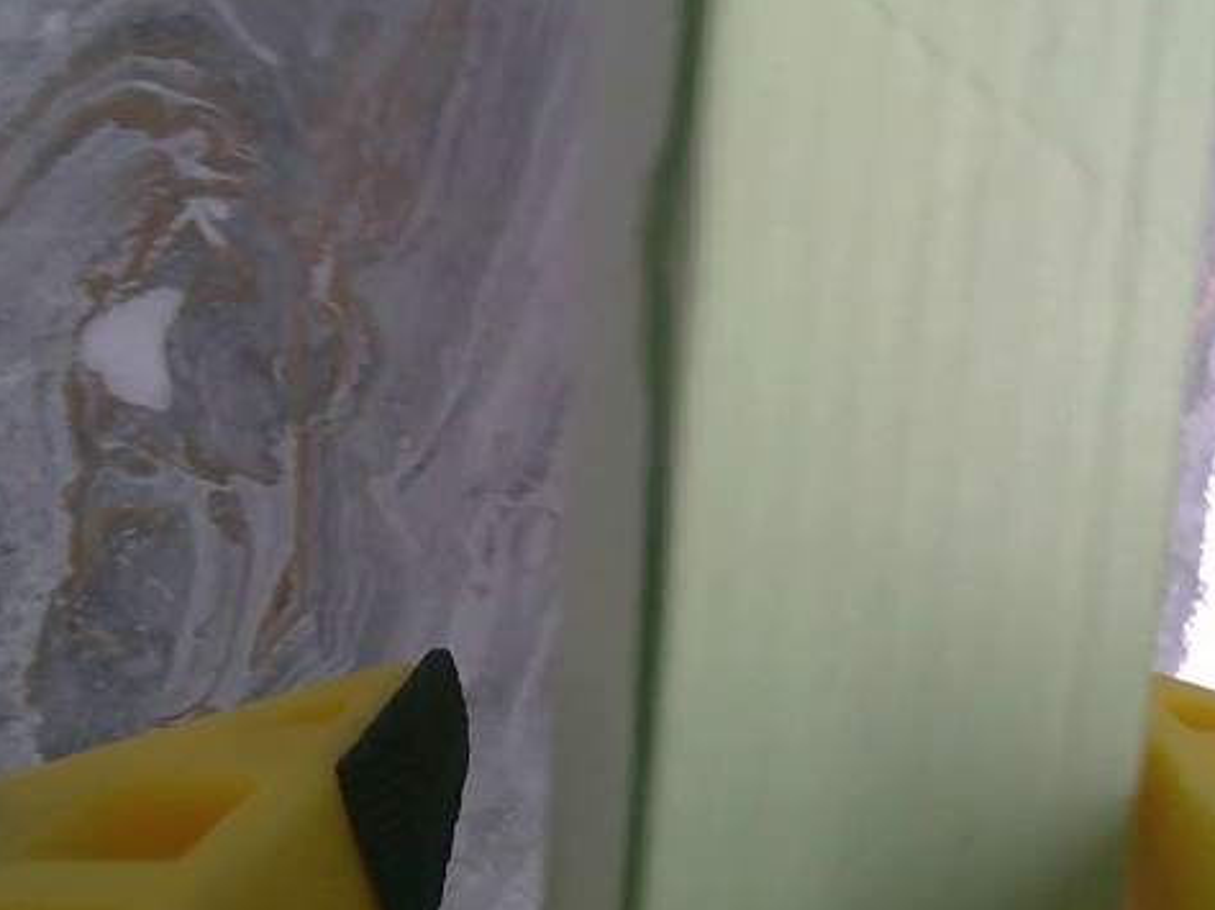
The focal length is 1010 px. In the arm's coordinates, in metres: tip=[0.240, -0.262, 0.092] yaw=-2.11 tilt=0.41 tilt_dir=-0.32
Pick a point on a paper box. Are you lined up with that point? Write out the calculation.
Paper box: pixel (959, 370)
Going straight down, the gripper lands at: (754, 723)
Gap right in the image ≈ 0.015 m
Gap up in the image ≈ 0.035 m
Image right, in the arm's axes = (cos(yaw), sin(yaw)) = (cos(-2.11), sin(-2.11)) = (-0.513, -0.858)
Image up, in the arm's axes = (-sin(yaw), cos(yaw)) = (0.858, -0.513)
Move = gap right × image right + gap up × image up = 0.015 × (-0.513, -0.858) + 0.035 × (0.858, -0.513) = (0.022, -0.031) m
Target = tip + move = (0.240, -0.262) + (0.022, -0.031) = (0.262, -0.293) m
Length of the move = √(0.022² + (-0.031)²) = 0.038 m
Lined up (within 0.02 m)? 0.038 ≥ 0.02, so no
